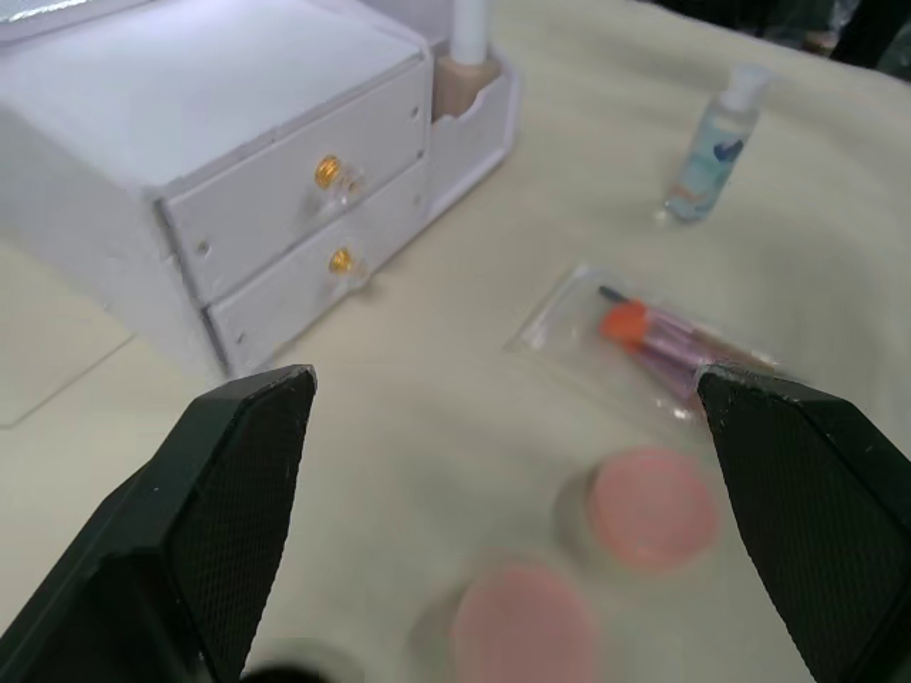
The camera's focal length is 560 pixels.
Going by the picture alone, is the round pink sponge up or down from the bottle? One word. down
In this photo, which way must the round pink sponge travel vertically to reach the white cap at pixel [750, 78]: up or down? up
Moving the white cap at pixel [750, 78] toward the gold knob: is that a move to the left or to the right in this view? left
Is the width of the bottle small enough for fingers that open to 6.2 centimeters? Return a boolean. true
Which horizontal direction in the frame leads the bottle to the gold knob? left
Compared to the gold knob, which way vertically is the round pink sponge in the image, down or up? down
Should the round pink sponge be slid right or left to be centred horizontally, assuming the camera doesn't move? left
